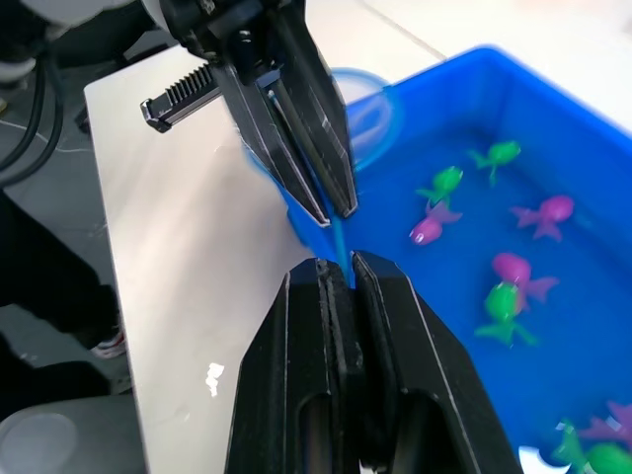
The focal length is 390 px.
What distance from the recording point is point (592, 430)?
195 mm

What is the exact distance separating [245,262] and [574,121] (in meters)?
0.255

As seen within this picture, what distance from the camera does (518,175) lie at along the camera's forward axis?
28.7cm

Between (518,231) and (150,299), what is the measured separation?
0.954ft

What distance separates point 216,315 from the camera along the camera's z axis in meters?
0.304

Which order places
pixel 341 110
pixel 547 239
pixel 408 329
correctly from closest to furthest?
pixel 408 329 → pixel 341 110 → pixel 547 239

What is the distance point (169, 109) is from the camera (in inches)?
6.66

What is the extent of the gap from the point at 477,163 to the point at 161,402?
294 mm

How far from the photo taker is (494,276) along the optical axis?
249mm

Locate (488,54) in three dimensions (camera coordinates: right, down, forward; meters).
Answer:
(0.124, -0.130, 0.277)

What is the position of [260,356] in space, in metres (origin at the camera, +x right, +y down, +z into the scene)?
(-0.009, 0.020, 0.062)

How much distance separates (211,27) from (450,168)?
217 millimetres

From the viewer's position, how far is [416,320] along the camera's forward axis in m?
0.066

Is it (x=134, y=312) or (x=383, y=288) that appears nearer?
(x=383, y=288)

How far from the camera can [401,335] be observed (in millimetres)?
62

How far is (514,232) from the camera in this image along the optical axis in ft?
0.860

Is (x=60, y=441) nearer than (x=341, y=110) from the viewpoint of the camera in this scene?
No

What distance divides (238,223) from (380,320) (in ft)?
0.973

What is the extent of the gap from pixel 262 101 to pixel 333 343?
0.298 ft

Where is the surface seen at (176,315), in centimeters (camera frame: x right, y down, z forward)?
(-11.4, 6.5, 31.1)

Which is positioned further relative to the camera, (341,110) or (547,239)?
(547,239)

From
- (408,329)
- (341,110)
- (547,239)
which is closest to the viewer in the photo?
(408,329)

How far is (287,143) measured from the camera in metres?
0.123
